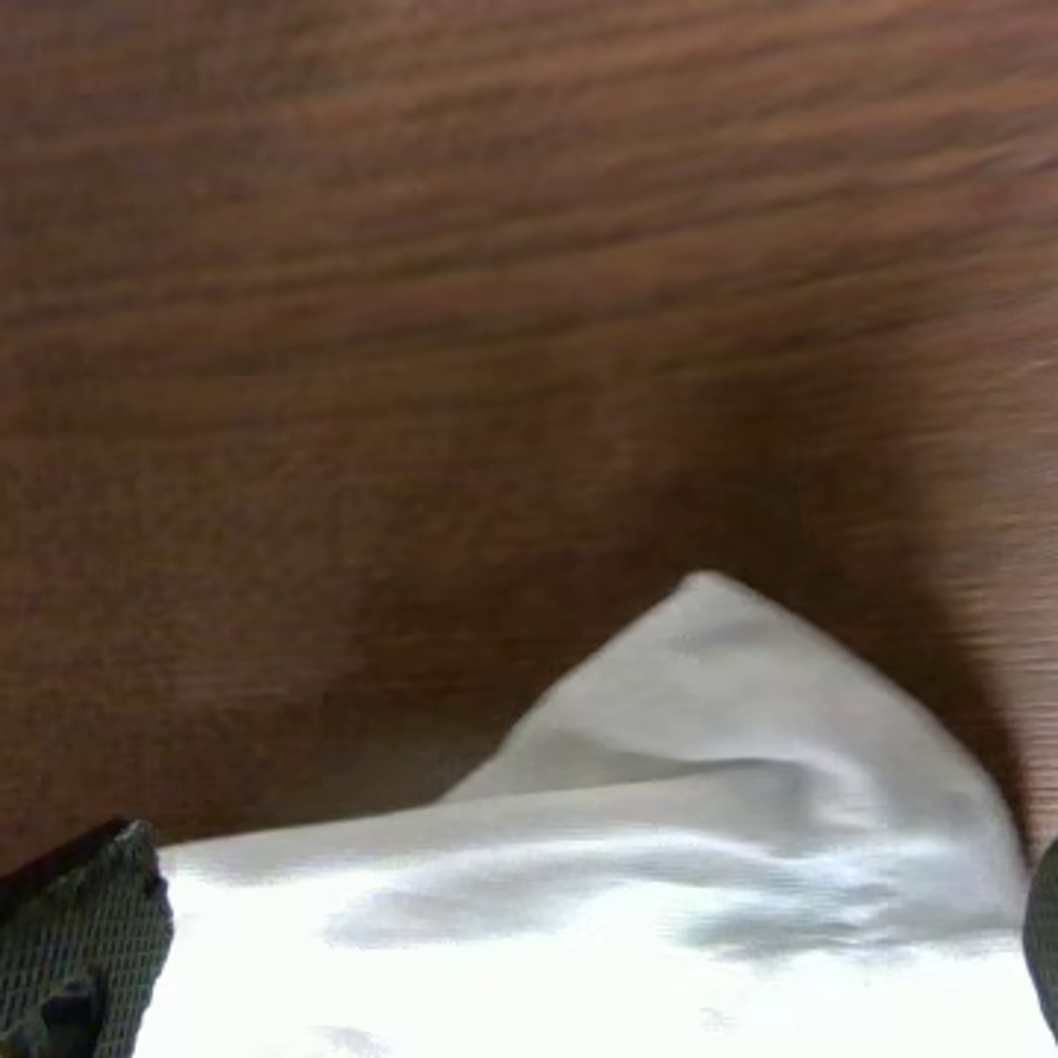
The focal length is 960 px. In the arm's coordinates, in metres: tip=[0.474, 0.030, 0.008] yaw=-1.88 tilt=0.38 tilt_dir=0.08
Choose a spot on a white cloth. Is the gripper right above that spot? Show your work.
White cloth: at (712, 880)
Going straight down, the gripper lands at: (612, 828)
Gap right in the picture ≈ 0.011 m
Gap up in the picture ≈ -0.006 m
Picture right, in the arm's axes = (cos(yaw), sin(yaw)) = (cos(-1.88), sin(-1.88)) = (-0.304, -0.953)
Picture up, in the arm's axes = (-sin(yaw), cos(yaw)) = (0.953, -0.304)
Move = gap right · picture right + gap up · picture up = 0.011 · (-0.304, -0.953) + (-0.006) · (0.953, -0.304) = (-0.009, -0.009) m
New position = tip + move = (0.474, 0.030) + (-0.009, -0.009) = (0.465, 0.021) m
Distance to move = √((-0.009)² + (-0.009)²) = 0.013 m
Lined up (within 0.02 m)? 0.013 < 0.02, so yes
